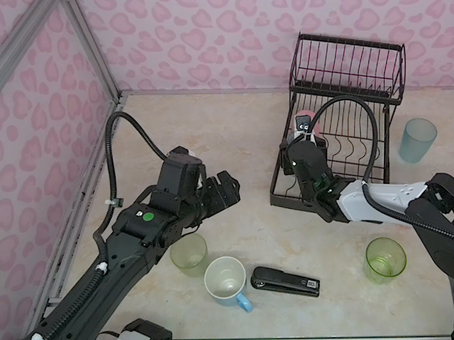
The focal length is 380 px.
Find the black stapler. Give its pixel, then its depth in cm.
(271, 279), 80.7 cm
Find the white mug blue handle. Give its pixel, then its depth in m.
(225, 278), 0.849 m
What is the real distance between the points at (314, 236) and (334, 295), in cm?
14.0
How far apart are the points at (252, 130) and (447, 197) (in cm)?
64.7
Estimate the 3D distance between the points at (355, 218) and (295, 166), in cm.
14.6
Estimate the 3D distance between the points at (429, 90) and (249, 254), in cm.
77.5
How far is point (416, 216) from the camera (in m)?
0.525
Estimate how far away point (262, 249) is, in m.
0.905
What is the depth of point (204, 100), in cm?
121.3
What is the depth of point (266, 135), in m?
1.111
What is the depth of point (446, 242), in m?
0.510
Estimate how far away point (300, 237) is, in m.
0.920
